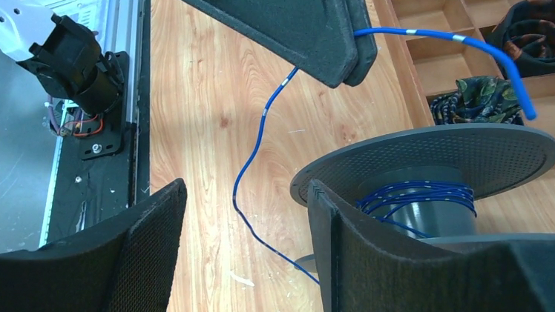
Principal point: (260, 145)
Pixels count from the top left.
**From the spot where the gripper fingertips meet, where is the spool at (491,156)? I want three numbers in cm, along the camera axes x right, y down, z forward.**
16.3, -1.2, 6.6

